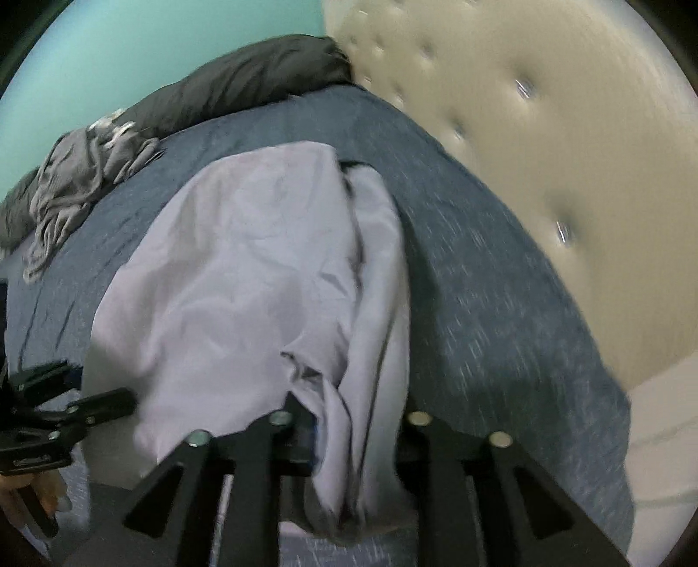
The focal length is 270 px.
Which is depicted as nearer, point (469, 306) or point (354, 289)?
point (354, 289)

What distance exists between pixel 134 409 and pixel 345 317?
0.581 ft

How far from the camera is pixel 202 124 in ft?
1.92

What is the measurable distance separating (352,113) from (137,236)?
0.48m

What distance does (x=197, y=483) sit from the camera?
0.05 meters

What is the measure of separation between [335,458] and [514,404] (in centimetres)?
14.1

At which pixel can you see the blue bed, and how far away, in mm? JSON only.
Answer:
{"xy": [489, 271], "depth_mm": 216}

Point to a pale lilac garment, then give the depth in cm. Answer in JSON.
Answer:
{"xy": [244, 271], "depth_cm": 18.1}

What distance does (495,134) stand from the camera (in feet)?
0.76

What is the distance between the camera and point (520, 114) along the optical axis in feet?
0.59

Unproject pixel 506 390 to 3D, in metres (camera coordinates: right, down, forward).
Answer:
(0.112, 0.066, 0.156)

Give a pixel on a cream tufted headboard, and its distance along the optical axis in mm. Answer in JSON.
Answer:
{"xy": [545, 144], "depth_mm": 169}

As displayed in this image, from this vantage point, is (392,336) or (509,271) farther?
(509,271)

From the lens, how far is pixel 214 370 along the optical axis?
0.486ft

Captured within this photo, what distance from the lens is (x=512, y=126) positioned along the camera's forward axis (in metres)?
0.20

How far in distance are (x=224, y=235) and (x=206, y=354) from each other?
10.9 centimetres

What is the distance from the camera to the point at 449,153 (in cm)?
33.9

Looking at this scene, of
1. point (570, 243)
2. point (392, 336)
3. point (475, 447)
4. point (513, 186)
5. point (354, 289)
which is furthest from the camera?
point (513, 186)

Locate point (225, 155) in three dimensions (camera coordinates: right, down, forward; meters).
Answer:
(-0.250, -0.291, 0.452)

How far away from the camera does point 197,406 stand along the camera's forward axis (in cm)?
13.9
